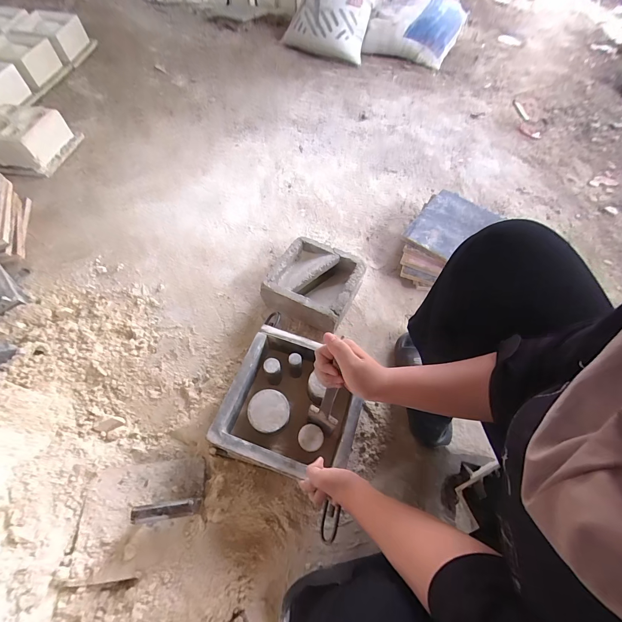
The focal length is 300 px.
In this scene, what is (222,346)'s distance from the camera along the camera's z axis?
0.73 metres

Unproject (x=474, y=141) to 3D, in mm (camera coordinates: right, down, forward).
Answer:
(699, -725, 1284)

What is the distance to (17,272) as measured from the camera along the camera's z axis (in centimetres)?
80.0

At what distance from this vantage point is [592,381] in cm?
22.0

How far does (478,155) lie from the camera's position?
1.23m

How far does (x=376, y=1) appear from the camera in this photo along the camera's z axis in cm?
143.4

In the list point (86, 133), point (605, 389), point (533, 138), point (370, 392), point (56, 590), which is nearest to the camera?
point (605, 389)

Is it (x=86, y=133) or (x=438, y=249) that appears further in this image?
(x=86, y=133)

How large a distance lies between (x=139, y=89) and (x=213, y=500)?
151.6cm

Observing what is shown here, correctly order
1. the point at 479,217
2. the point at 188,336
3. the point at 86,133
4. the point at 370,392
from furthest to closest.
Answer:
the point at 86,133 > the point at 479,217 > the point at 188,336 > the point at 370,392

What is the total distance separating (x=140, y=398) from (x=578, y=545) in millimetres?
733

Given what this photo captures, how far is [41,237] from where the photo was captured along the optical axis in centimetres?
85.2

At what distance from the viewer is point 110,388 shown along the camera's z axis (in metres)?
0.67

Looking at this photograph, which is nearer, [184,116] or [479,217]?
[479,217]

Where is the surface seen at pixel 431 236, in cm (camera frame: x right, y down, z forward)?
(32.6, -20.3, 81.3)

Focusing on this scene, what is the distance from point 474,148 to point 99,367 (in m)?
1.51

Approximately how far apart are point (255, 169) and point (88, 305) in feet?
2.10

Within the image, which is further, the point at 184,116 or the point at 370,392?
the point at 184,116

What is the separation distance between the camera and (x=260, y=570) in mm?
530

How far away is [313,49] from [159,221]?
1.26 meters

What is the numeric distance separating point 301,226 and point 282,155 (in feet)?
1.10

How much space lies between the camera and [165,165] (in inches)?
39.51

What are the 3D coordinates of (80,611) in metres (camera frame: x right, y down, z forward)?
(-0.353, 0.460, 0.461)
